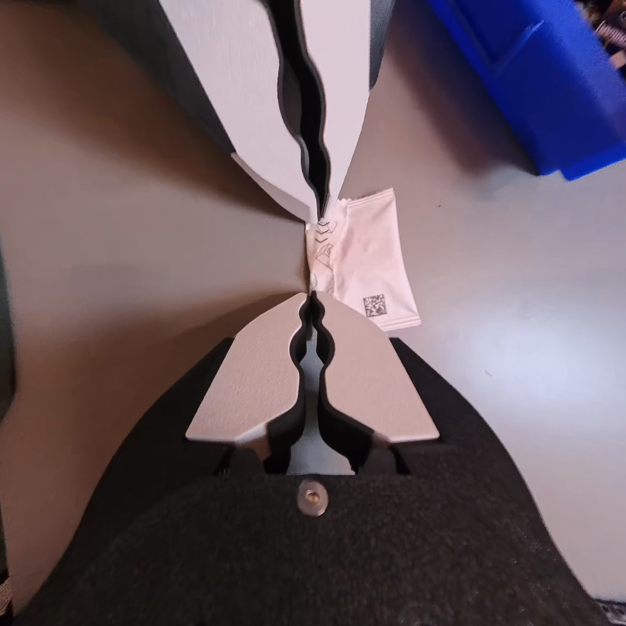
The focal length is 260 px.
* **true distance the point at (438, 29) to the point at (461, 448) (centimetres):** 22.0
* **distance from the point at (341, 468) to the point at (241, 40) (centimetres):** 18.4
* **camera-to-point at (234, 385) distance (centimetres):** 7.7
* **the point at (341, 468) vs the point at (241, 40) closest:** point at (241, 40)
